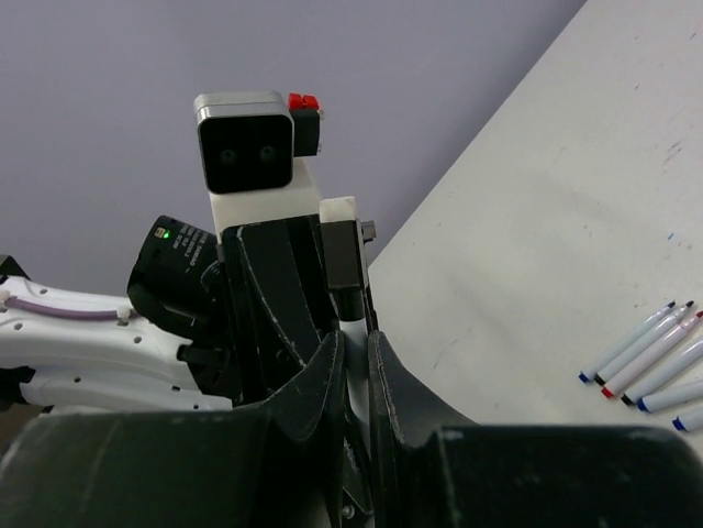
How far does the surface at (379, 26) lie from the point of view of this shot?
58.4 cm
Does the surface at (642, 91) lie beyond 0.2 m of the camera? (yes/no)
Yes
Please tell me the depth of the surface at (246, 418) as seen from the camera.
3.5 cm
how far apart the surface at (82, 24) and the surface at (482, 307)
56.3 cm
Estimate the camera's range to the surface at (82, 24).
50.0 cm
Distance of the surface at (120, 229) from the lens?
62.2 cm
